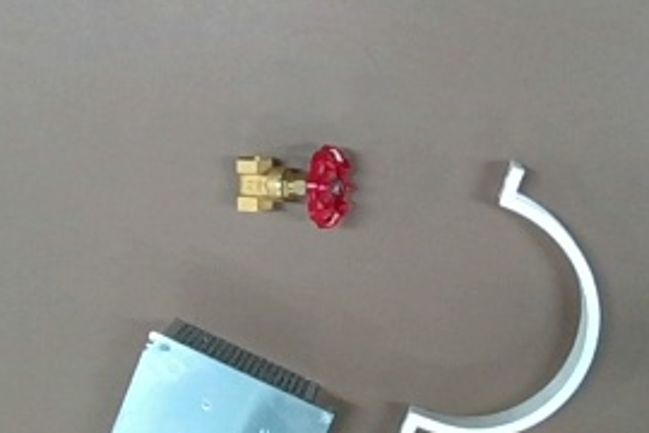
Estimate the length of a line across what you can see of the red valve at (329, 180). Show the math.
Physical size ≈ 4.9 cm
Edges: (329, 147), (329, 227)
Size in pixels = 227 − 147 = 80 px
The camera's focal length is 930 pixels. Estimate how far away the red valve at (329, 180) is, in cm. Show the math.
Distance from the camera = focal length × physical size ÷ size in pixels = 930 × 4.9 ÷ 80 = 57.0 cm
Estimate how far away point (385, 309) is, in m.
0.619
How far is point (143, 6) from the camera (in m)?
0.622
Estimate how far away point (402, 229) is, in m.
0.611
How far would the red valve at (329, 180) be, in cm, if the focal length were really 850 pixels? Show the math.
Distance from the camera = focal length × physical size ÷ size in pixels = 850 × 4.9 ÷ 80 = 52.1 cm
